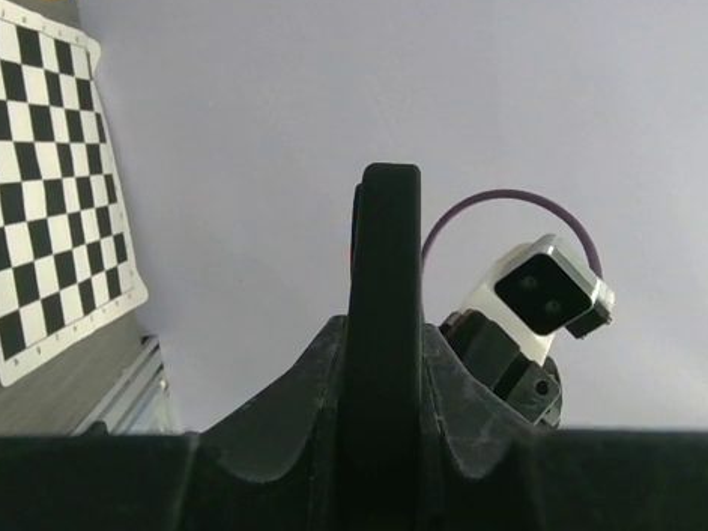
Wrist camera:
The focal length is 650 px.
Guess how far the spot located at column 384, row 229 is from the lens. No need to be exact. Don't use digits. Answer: twelve centimetres
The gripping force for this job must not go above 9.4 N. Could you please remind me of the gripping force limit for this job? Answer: The gripping force limit is 9.4 N.
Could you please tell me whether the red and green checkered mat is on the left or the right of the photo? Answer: The checkered mat is on the left, but it is black and white rather than red and green.
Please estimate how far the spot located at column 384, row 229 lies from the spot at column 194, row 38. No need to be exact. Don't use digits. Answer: seventy-seven centimetres
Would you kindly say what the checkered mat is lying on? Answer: On a brownish-grey, wood-like surface
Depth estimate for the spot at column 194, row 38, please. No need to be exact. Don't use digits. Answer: eighty-one centimetres
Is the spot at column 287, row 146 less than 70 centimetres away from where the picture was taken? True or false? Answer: false
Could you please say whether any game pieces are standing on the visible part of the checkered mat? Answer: No, none are visible
